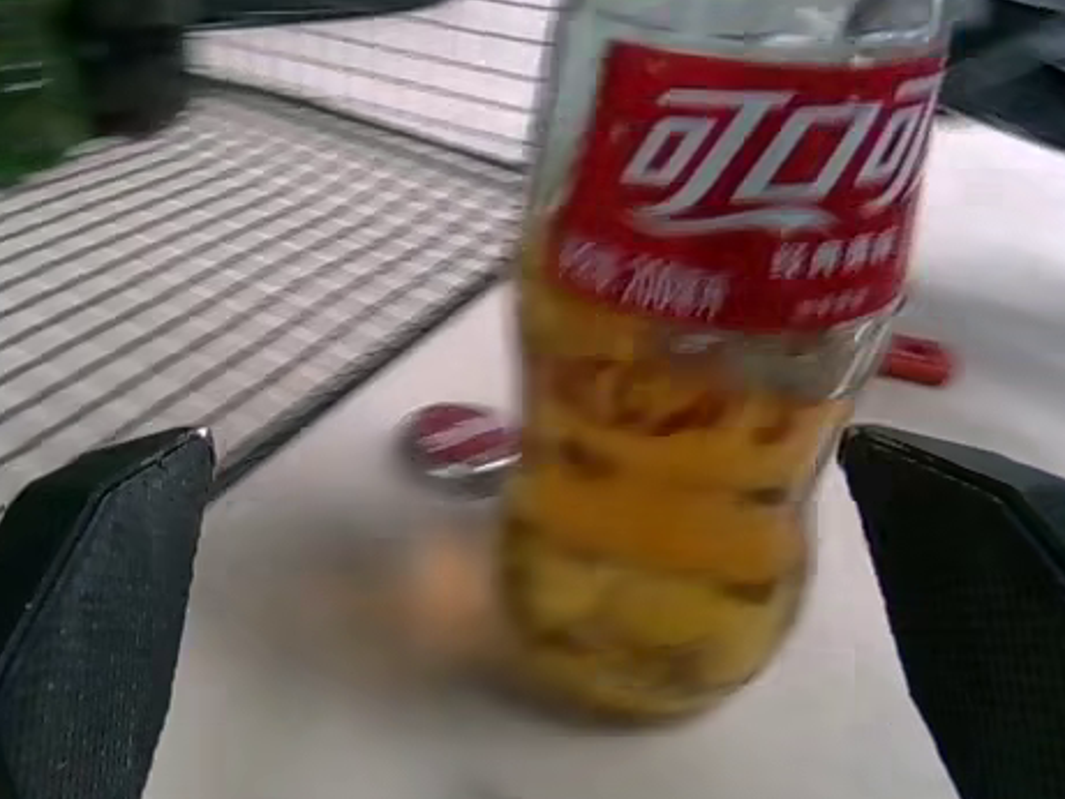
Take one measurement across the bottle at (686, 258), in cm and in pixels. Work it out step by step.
Physical span: about 5.0 cm
Edge pixels: (526, 229), (899, 298)
Span in the image = sqrt((899 - 526)^2 + (298 - 229)^2) = 379 px
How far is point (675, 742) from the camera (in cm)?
15.0
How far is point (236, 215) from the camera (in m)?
0.296
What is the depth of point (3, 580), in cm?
6.5
